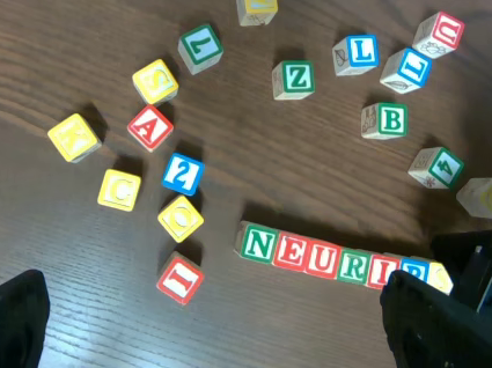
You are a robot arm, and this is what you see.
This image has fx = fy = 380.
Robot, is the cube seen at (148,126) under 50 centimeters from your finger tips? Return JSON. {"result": true}
